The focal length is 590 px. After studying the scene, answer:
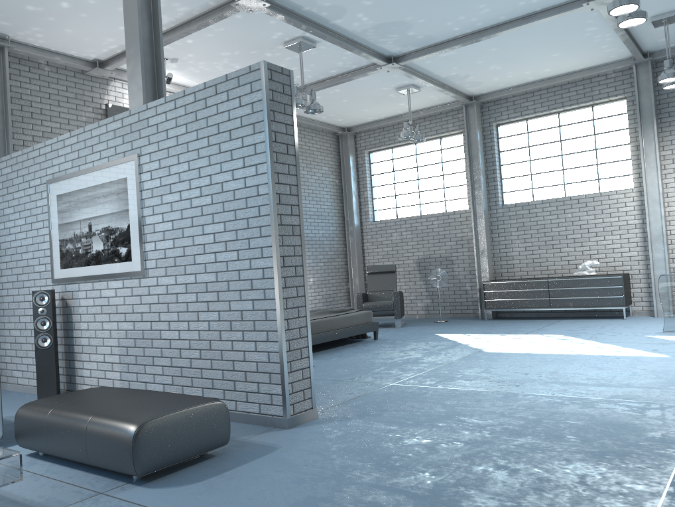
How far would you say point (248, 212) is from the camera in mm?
4127

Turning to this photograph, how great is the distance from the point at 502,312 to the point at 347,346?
379cm

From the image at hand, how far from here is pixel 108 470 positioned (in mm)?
3310

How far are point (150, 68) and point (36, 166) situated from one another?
1.78 m

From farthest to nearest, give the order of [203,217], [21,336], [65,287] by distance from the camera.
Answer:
1. [21,336]
2. [65,287]
3. [203,217]

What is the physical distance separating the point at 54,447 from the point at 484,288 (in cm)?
801

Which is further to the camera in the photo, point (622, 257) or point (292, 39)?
point (622, 257)

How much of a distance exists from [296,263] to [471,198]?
278 inches

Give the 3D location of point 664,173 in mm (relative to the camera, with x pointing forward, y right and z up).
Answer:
(9020, 5010, 1226)

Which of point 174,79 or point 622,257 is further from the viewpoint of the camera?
point 622,257

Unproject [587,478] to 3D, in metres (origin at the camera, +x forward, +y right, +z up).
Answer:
(2.71, 1.15, -1.03)

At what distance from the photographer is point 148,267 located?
4.82 m

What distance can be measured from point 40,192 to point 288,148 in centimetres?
311

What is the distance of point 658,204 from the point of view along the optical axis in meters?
8.88

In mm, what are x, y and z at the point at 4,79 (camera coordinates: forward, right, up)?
(6767, -3836, 1996)

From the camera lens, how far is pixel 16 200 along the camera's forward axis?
20.1 feet

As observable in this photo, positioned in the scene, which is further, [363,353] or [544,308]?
[544,308]

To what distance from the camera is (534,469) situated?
9.40 feet

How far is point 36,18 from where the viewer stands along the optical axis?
252 inches

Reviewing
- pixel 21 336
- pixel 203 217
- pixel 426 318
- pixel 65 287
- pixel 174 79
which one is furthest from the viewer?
pixel 426 318

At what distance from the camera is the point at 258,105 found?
4047 millimetres

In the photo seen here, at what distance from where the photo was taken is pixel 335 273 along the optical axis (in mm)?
11977

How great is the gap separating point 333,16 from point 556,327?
5.27 m
